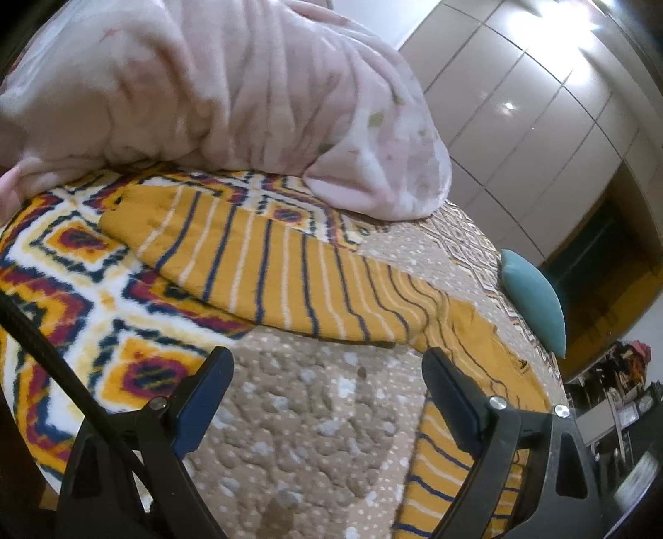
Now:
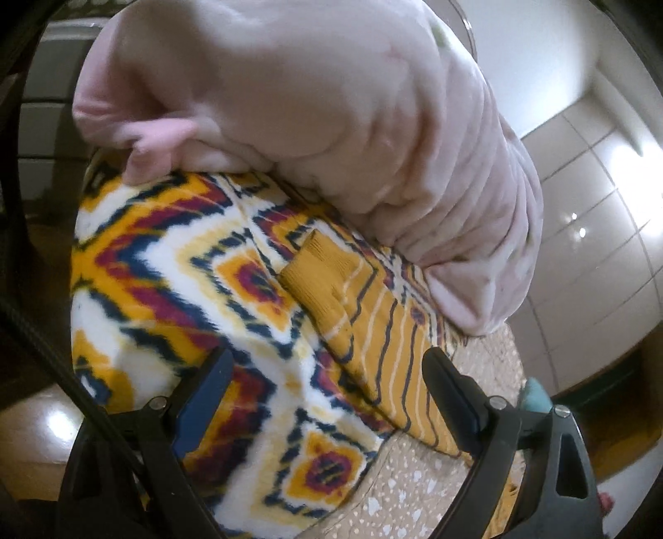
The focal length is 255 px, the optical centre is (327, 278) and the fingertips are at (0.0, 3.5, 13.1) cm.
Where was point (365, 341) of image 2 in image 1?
[194, 250]
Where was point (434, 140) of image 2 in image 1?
[181, 60]
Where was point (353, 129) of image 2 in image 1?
[108, 98]
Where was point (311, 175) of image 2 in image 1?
[125, 147]
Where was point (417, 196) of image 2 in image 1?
[208, 109]
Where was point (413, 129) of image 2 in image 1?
[159, 64]
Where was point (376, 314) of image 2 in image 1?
[210, 226]
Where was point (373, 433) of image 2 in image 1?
[216, 334]
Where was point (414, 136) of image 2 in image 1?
[165, 68]
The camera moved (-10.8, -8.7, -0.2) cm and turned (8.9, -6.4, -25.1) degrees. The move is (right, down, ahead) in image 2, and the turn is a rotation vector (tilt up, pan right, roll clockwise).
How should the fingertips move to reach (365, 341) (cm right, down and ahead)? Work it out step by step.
Match in image 1: (194, 250)
Lens distortion: too large to triangulate
Depth ≈ 20.8 cm
Right of the camera ≈ 3.2 cm
Down from the camera ≈ 5.3 cm
From the fingertips = (right, down, depth) - fingertips = (3.2, 5.3, 20.8) - (0.0, 3.5, 13.1) = (3.2, 1.8, 7.7) cm
If I closed now, would that point be between the fingertips? no
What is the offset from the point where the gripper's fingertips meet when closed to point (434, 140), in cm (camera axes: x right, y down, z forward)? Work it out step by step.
Match in image 1: (181, 60)
Lens distortion: too large to triangulate
Depth ≈ 16.9 cm
Right of the camera ≈ 8.4 cm
Down from the camera ≈ -10.9 cm
From the fingertips = (right, down, depth) - fingertips = (8.4, -10.9, 16.9) - (0.0, 3.5, 13.1) = (8.4, -14.4, 3.8) cm
If I closed now, would that point be between the fingertips? no
